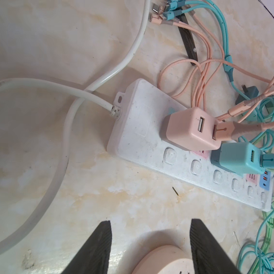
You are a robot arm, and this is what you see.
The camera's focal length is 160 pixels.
If the end effector travels 0.1 meters straight along where it's pointed, does it stop short of the peach-pink plug near (188, 130)? (Y/N)
N
If the end effector travels 0.049 meters straight along where it's pointed, does it stop short of the teal plug near (236, 157)? (Y/N)
Y
If the end effector travels 0.04 meters straight along where it's pointed, does it stop short of the white power strip near (138, 130)? (Y/N)
Y
Up-down offset from the TCP line to the white power strip near (138, 130), per the wrist camera, in metres? Number only. Count up as positive.
0.025
In which direction and by how much should the end effector translate sideways to align with the teal plug near (236, 157), in metres? Number only. Count left as positive.
-0.097
Compared with the jaws, is the white power strip near (138, 130) on the left or the right?
left
